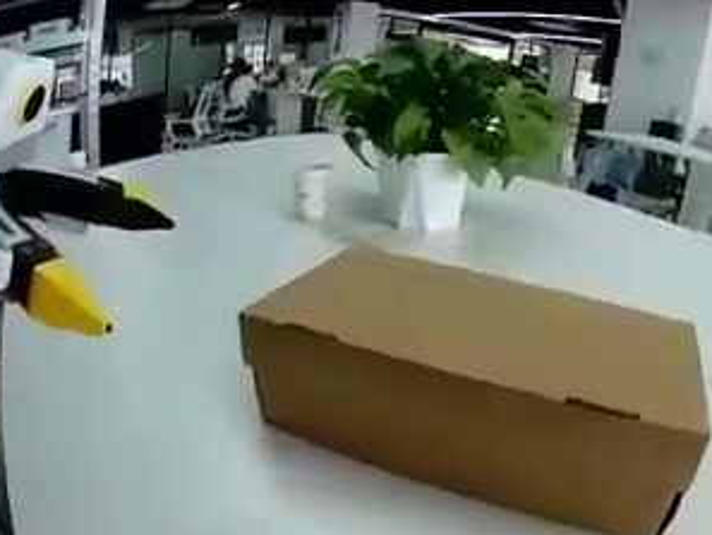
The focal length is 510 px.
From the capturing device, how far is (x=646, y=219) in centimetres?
95.2

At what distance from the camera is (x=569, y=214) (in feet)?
3.091

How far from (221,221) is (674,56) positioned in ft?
18.178

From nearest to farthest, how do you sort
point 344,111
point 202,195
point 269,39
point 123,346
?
point 123,346 < point 344,111 < point 202,195 < point 269,39

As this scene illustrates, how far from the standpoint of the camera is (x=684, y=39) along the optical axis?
429.8 centimetres

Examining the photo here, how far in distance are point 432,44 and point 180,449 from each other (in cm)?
56.2

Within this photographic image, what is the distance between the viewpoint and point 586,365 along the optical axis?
262 millimetres

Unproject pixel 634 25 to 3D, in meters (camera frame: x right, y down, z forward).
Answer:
(2.874, -2.908, 4.674)

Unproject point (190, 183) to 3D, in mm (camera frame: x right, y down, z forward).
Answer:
(-404, -202, 1158)

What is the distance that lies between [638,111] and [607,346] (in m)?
5.714

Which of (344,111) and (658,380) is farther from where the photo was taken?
(344,111)

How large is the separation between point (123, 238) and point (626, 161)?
4.522 metres

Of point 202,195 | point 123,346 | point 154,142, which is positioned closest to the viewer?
point 123,346

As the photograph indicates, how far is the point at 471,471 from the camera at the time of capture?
28.1 centimetres

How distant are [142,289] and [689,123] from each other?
561.6 centimetres

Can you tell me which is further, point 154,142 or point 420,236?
point 154,142

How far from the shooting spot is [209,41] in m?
6.320

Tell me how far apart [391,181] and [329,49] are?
264.33 inches

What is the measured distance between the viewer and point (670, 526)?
24.2cm

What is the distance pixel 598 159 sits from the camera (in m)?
4.252

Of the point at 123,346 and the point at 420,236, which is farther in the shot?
the point at 420,236

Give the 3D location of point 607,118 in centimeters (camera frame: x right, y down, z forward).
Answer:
(276.4, -181.0, 515.2)

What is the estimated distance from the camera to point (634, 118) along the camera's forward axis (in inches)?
193.11
